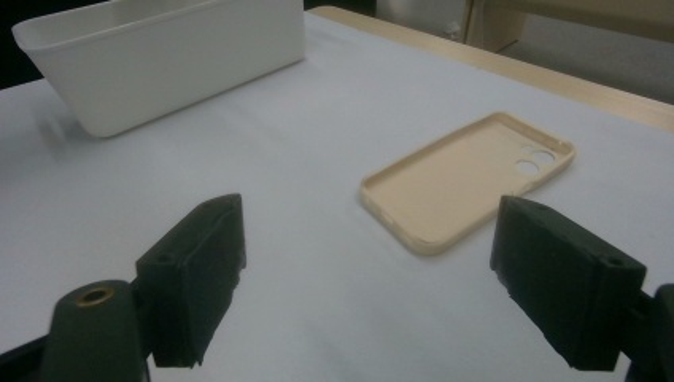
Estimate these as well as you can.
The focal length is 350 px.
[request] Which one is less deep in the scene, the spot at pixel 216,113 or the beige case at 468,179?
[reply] the beige case at 468,179
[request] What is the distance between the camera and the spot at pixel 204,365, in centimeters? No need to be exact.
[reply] 18 centimeters
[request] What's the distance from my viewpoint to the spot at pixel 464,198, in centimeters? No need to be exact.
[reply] 26 centimeters
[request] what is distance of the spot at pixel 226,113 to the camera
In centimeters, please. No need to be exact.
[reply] 36 centimeters
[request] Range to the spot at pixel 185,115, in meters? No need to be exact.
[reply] 0.37 meters
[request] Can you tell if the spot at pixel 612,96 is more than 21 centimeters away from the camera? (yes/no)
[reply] yes
